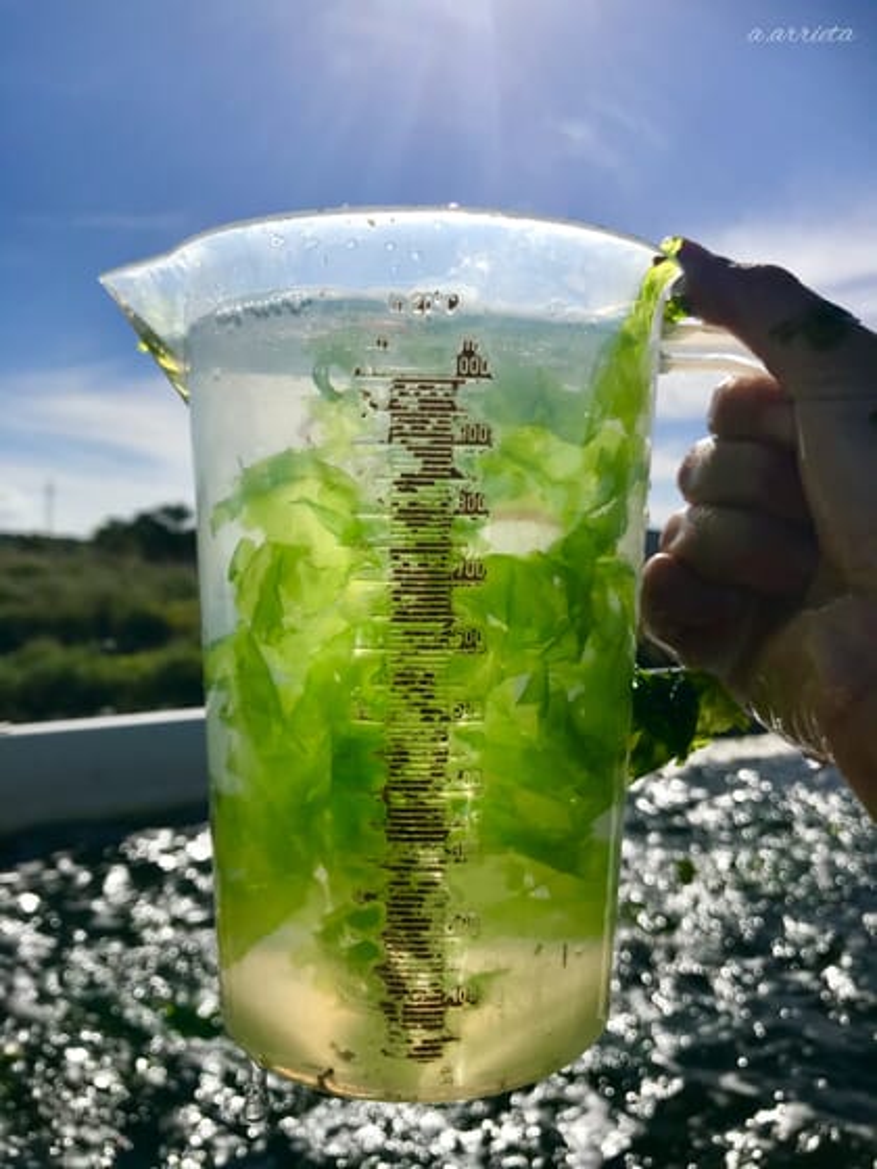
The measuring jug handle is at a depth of 44.6 centimeters.
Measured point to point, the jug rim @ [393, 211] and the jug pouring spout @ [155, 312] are 7.2 centimeters apart.
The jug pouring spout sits 43.1 centimeters from the camera.
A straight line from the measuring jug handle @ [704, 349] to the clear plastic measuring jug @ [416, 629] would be 10.5 centimeters long.
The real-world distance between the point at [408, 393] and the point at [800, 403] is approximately 9.8 centimeters.
